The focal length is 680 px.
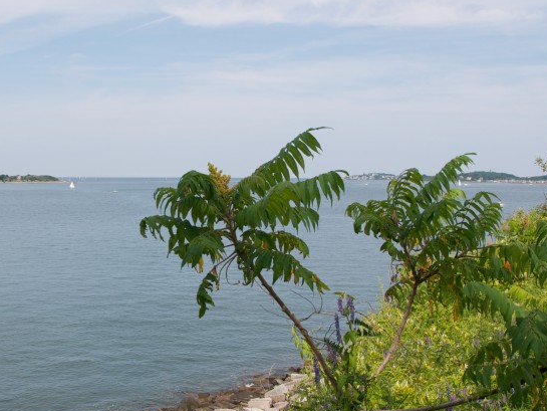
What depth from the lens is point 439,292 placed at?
6129mm

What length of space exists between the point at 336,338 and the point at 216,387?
13.6 m

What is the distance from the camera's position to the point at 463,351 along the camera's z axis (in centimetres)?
909

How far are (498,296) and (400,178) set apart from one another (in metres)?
1.41

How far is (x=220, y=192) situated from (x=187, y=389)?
1500 centimetres

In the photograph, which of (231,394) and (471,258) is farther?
(231,394)

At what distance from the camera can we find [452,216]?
18.1 ft

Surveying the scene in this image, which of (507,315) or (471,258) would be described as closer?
(507,315)

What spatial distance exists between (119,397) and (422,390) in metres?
12.4

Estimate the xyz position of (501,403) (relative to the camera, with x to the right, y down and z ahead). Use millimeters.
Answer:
(2187, 1911, 6735)

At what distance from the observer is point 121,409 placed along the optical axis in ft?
57.4

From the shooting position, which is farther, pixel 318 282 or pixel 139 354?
pixel 139 354

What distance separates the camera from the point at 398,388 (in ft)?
25.2

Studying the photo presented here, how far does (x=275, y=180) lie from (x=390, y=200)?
975mm

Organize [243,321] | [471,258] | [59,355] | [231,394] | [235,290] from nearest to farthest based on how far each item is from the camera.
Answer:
1. [471,258]
2. [231,394]
3. [59,355]
4. [243,321]
5. [235,290]

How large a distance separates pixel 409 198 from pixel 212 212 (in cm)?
164

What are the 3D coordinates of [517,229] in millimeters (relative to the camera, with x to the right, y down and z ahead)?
(5436, 546, 15701)

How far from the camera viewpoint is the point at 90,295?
106 feet

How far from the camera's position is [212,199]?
529 cm

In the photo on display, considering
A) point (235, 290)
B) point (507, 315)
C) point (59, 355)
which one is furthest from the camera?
point (235, 290)

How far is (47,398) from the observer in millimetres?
18167

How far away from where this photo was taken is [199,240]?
16.4 ft

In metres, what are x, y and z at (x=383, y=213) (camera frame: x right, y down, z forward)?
(0.91, 0.07, 5.72)
